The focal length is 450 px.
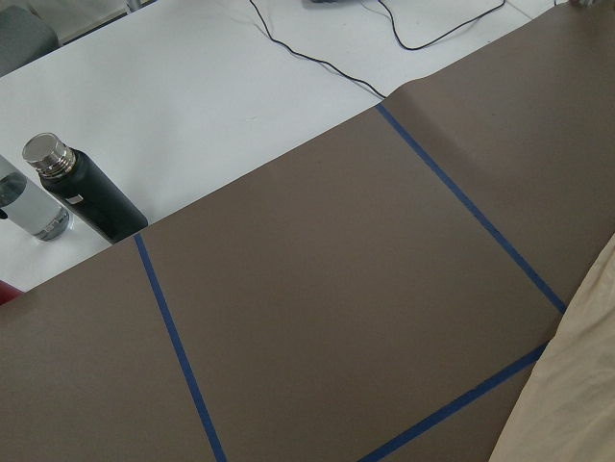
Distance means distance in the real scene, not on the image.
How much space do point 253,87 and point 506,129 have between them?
488 millimetres

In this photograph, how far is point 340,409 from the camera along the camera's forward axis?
476mm

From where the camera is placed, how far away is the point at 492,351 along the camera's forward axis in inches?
18.85

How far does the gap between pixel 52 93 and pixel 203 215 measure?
594 mm

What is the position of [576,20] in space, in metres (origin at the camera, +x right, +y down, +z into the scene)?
(0.415, -0.330, 0.688)

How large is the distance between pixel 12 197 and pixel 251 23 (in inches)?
23.52

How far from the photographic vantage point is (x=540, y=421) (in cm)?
43.8

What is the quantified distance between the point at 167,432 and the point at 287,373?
0.15 meters

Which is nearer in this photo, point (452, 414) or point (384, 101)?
point (452, 414)

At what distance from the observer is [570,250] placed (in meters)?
0.52

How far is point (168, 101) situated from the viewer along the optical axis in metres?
0.90

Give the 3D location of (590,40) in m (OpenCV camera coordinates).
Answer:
(0.422, -0.288, 0.664)

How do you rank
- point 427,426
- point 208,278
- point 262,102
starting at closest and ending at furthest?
point 427,426, point 208,278, point 262,102

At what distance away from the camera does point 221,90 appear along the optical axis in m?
0.89

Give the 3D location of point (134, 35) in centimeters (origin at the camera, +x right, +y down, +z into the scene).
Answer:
(-39.7, -45.3, 101.9)

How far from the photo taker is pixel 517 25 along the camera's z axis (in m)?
0.86

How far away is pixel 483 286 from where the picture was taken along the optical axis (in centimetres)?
51.4

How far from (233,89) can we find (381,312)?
1.894ft

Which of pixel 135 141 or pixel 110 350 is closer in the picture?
pixel 110 350

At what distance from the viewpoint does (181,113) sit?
87.7cm

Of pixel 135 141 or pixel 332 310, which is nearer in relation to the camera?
pixel 332 310

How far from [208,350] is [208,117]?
1.618 ft

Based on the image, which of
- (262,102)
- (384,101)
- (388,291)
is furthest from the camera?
(262,102)
